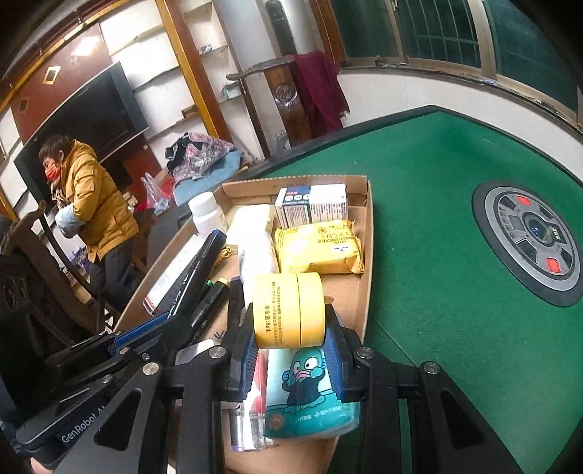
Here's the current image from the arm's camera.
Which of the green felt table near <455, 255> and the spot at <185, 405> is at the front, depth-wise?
the spot at <185, 405>

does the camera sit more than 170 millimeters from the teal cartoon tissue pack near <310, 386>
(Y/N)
N

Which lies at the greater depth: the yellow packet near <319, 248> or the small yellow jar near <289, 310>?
the yellow packet

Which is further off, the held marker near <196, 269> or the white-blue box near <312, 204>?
the white-blue box

